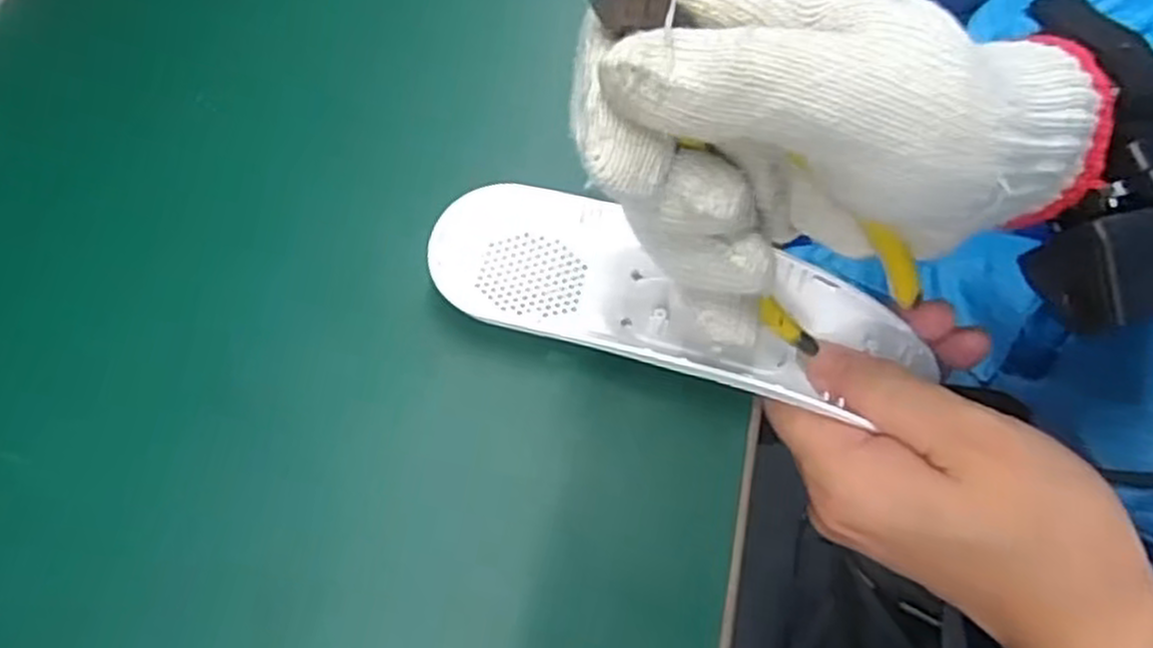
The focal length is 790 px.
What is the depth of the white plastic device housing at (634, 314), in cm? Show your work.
Opposite edges: (431, 230), (939, 372)
Physical size ≈ 18.4 cm
Apparent size = √((939 − 431)² + (372 − 230)²) = 527 px
Distance = focal length × physical size ÷ apparent size = 790 × 18.4 ÷ 527 = 27.6 cm
